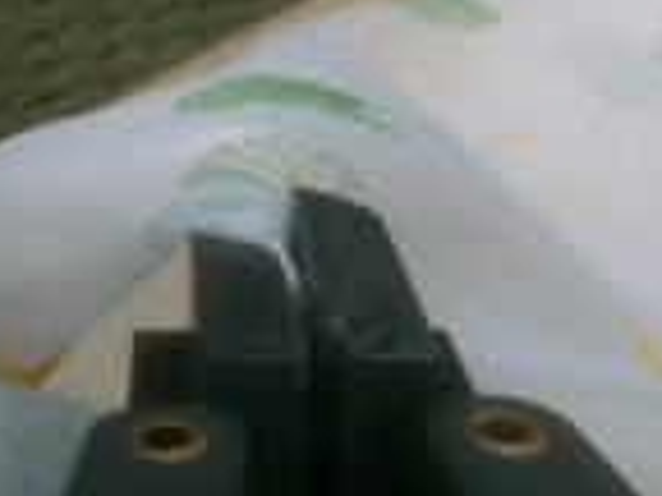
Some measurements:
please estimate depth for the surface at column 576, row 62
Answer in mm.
402

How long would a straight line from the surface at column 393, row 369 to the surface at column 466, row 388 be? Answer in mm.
7

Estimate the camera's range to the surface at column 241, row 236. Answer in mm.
113

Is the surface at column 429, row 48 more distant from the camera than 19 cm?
Yep

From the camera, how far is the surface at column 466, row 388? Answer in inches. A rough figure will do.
3

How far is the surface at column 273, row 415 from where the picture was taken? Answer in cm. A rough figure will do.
8

